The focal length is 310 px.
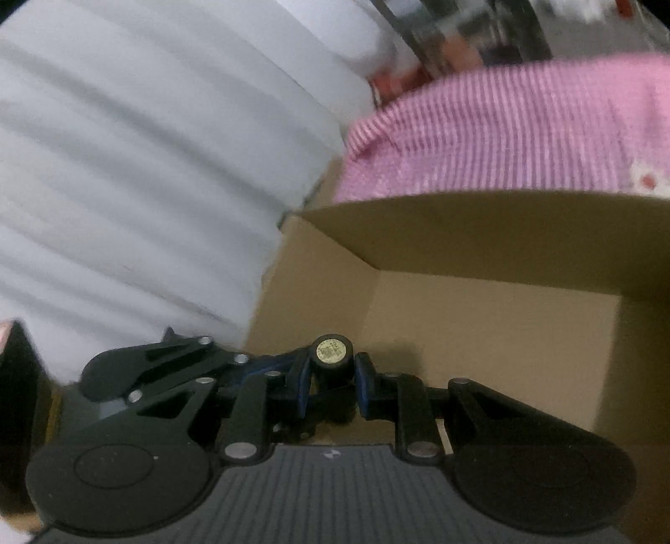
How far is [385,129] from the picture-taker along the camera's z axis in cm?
32.9

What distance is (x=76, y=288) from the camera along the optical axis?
754 mm

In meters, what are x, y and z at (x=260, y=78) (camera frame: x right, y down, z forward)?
(-0.289, -0.817, 1.027)

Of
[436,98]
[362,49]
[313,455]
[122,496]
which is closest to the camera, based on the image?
[122,496]

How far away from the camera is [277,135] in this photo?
113.8 centimetres

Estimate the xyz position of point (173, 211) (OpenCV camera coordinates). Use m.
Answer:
(-0.557, -0.254, 0.978)

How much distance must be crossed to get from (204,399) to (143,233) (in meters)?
1.05

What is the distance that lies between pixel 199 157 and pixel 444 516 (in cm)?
118.6

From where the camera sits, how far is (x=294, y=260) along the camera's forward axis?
229mm

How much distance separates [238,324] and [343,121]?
1.02 metres

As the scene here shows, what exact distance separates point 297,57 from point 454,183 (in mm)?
1141

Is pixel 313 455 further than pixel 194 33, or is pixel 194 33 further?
pixel 194 33

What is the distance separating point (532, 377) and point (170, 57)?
1.29 m

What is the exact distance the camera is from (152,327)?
36.85 inches

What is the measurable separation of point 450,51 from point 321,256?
899mm

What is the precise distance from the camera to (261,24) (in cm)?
86.7

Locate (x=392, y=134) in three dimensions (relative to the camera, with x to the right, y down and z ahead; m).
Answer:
(0.068, -0.172, 0.326)

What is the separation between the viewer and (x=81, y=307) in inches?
30.63

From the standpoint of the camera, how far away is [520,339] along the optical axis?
0.19 m

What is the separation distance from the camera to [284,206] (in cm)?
128.1

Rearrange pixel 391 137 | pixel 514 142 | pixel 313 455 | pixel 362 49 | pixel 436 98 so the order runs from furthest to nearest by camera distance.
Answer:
1. pixel 362 49
2. pixel 391 137
3. pixel 436 98
4. pixel 514 142
5. pixel 313 455

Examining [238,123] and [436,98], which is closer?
[436,98]
